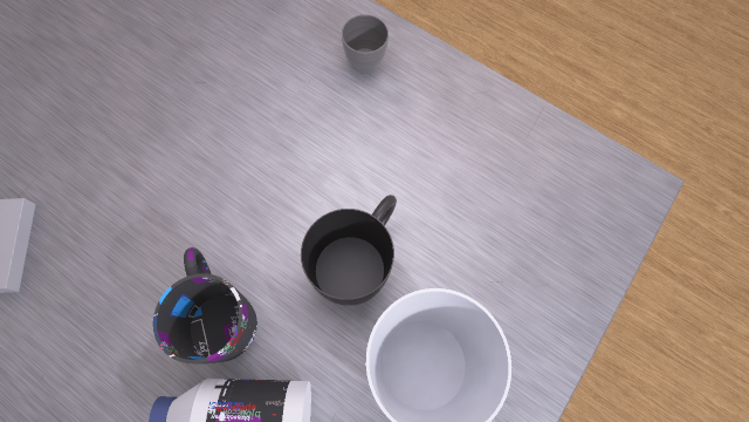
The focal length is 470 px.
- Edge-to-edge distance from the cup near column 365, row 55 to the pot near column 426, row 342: 10.3 in
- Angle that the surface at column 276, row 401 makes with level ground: 30 degrees
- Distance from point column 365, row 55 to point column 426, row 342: 11.7 in
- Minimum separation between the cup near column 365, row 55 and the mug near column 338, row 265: 6.3 in
